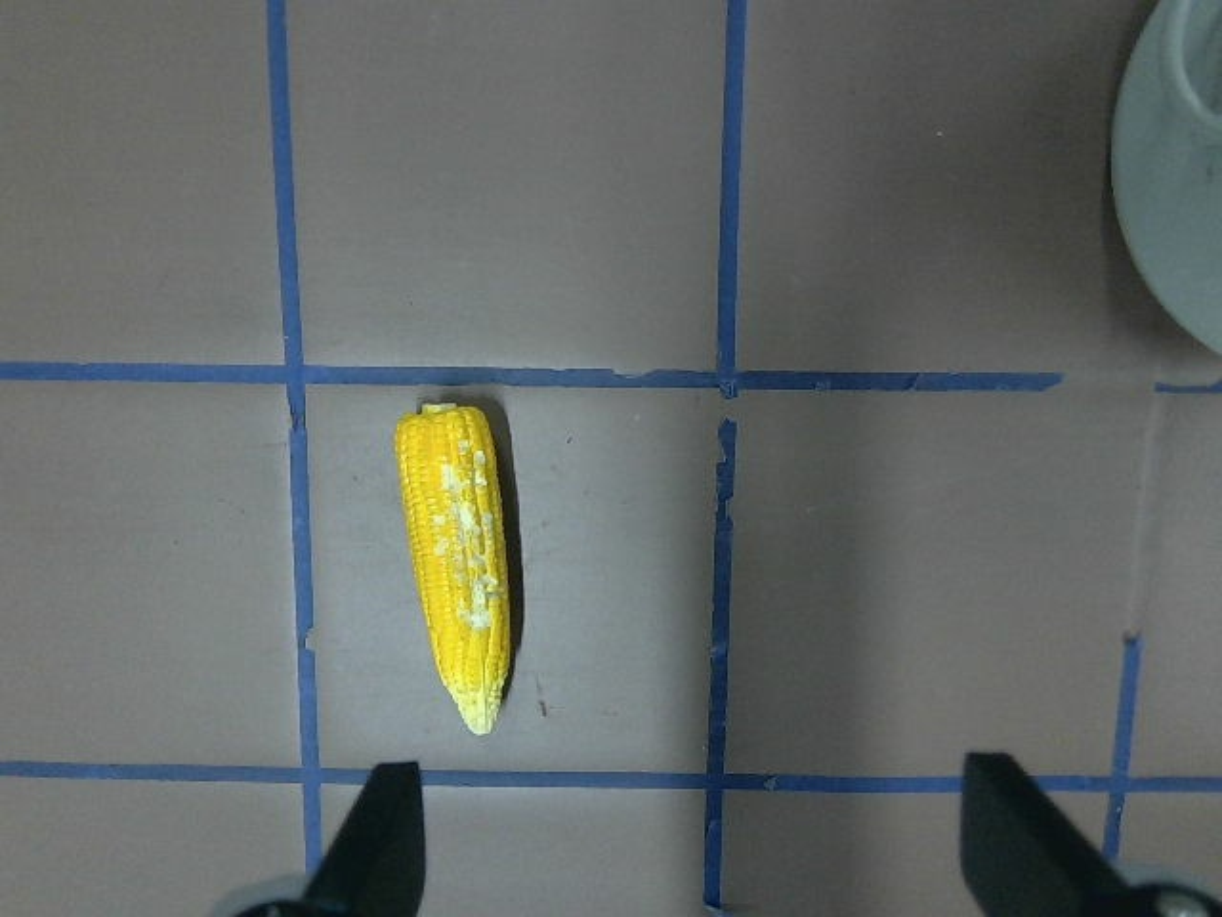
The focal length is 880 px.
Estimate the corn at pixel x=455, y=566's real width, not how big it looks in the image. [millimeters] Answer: about 49 mm
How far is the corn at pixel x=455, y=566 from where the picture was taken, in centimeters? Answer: about 47.3 cm
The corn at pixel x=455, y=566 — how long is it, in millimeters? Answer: about 190 mm
